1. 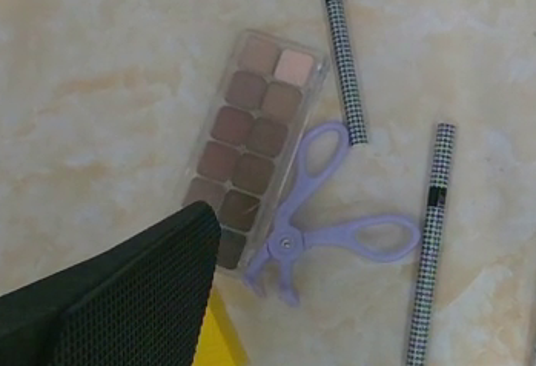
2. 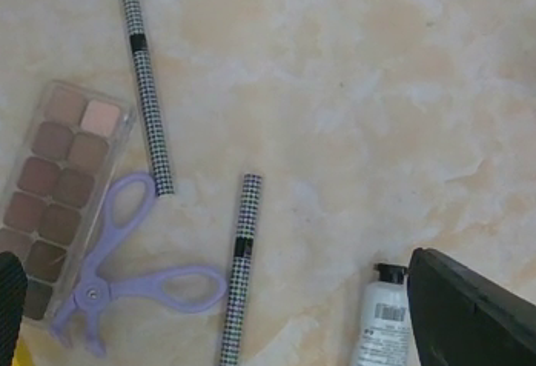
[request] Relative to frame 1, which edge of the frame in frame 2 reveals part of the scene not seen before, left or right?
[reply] right
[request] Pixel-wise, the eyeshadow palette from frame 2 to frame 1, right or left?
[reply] right
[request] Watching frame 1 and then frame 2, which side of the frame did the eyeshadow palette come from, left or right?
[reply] right
